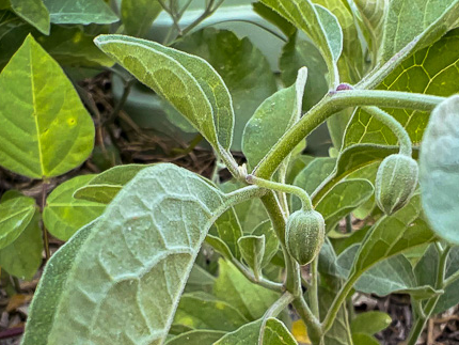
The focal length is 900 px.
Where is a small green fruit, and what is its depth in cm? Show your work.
Pixel: (395, 182)
Opposite edges: (384, 213), (405, 155)
Apparent size = √((405 - 384)² + (213 - 155)²) = 62 px
Actual size ≈ 1.5 cm
Depth = focal length × actual size / apparent size = 900 × 1.5 / 62 = 21.8 cm
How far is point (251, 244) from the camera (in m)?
0.290
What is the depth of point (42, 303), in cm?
18.9
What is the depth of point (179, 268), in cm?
19.6
